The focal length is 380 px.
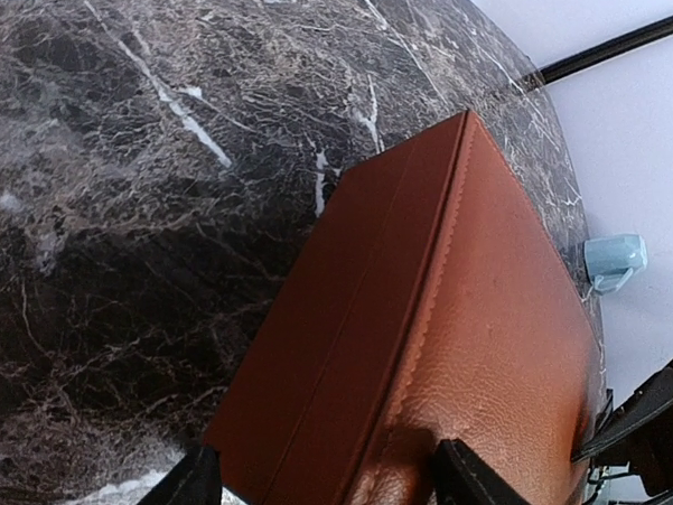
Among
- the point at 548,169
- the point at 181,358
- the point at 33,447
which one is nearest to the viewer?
the point at 33,447

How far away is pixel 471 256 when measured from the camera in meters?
0.123

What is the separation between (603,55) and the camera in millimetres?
641

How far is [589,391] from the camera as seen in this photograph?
200 millimetres

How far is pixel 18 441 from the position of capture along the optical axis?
0.293ft

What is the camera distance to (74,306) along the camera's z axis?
115mm

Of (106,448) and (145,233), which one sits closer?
(106,448)

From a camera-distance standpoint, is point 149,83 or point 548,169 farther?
point 548,169

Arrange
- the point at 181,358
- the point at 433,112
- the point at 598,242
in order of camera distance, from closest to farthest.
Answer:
the point at 181,358 → the point at 433,112 → the point at 598,242

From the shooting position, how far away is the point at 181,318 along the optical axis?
143 mm

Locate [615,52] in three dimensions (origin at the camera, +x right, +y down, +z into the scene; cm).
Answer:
(62.6, -44.7, 62.0)

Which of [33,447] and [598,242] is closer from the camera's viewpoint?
[33,447]

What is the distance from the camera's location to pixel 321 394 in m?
0.104

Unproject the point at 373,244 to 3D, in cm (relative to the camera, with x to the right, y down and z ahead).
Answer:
(1.3, -0.3, 13.8)

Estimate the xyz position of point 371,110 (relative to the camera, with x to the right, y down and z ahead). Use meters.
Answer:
(0.024, -0.097, 0.250)

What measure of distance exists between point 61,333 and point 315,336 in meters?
0.092

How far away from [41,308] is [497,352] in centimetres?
16.1

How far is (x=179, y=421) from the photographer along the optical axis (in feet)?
0.432

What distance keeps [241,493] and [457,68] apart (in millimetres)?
417

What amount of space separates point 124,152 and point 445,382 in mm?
146

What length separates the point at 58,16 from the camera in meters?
0.122

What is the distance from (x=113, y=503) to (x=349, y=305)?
0.118 meters
